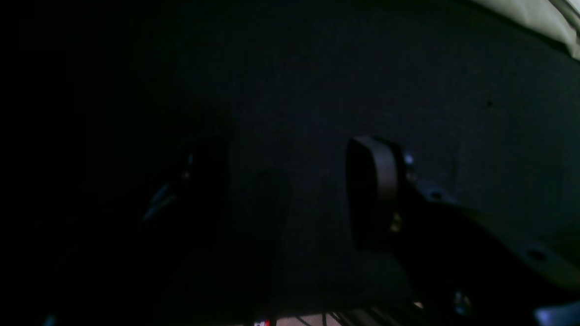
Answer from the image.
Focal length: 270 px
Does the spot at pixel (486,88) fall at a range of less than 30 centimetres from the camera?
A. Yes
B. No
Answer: A
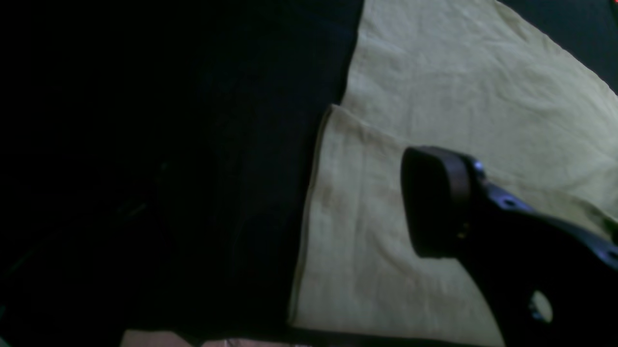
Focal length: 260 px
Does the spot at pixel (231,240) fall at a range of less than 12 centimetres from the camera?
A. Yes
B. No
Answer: B
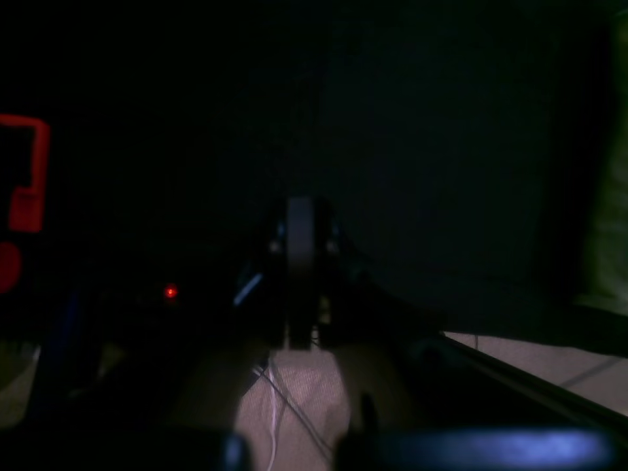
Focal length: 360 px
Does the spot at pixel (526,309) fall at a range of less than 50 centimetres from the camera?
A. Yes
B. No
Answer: A
